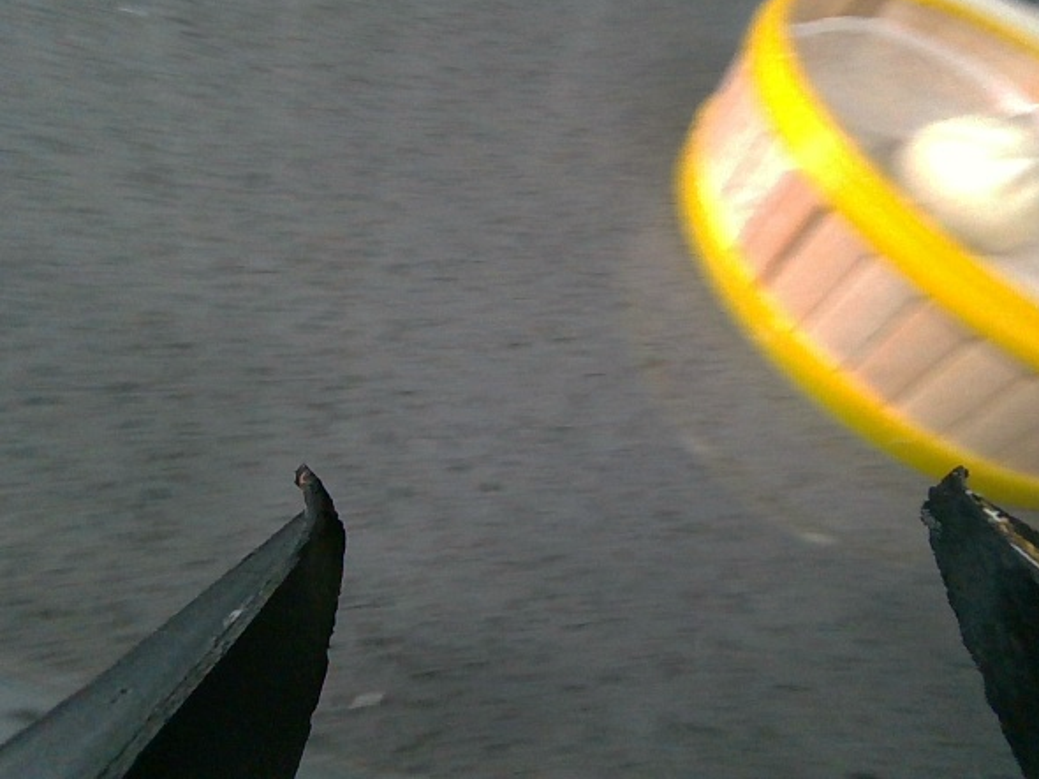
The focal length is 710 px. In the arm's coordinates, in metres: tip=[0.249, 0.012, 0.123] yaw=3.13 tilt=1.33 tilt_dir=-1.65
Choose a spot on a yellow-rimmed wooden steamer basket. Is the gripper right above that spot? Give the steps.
Yellow-rimmed wooden steamer basket: at (969, 356)
Spot straight below the gripper: (510, 694)
Error right in the picture: about 0.112 m
Error up in the picture: about 0.082 m
Picture right, in the arm's axes = (cos(yaw), sin(yaw)) = (cos(3.13), sin(3.13)) = (-1.000, 0.012)
Picture up, in the arm's axes = (-sin(yaw), cos(yaw)) = (-0.012, -1.000)
Move = error right * picture right + error up * picture up = 0.112 * (-1.000, 0.012) + 0.082 * (-0.012, -1.000) = (-0.113, -0.081) m
Target = tip + move = (0.249, 0.012) + (-0.113, -0.081) = (0.136, -0.069) m
Distance to move = sqrt((-0.113)^2 + (-0.081)^2) = 0.139 m
Lined up (within 0.02 m)? 0.139 >= 0.02, so no
